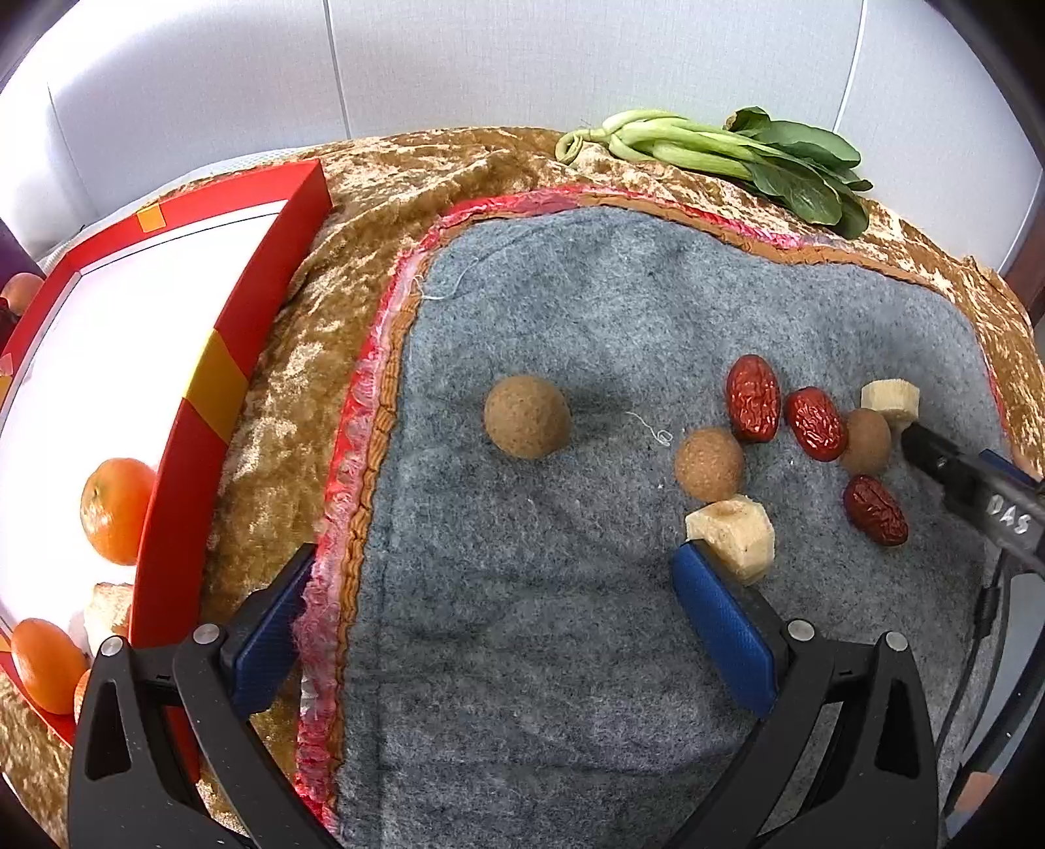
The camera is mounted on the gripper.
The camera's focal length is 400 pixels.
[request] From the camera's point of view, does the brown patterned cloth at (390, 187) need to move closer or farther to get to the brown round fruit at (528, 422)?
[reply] closer
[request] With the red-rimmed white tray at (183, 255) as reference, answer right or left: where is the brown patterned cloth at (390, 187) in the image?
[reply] right
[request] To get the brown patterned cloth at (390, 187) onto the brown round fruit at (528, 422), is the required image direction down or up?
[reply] down
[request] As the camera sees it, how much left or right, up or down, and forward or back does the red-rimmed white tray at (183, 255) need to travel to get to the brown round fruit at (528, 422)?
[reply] right by 190 mm, down by 99 mm, back by 59 mm
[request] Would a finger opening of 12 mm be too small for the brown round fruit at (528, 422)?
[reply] yes
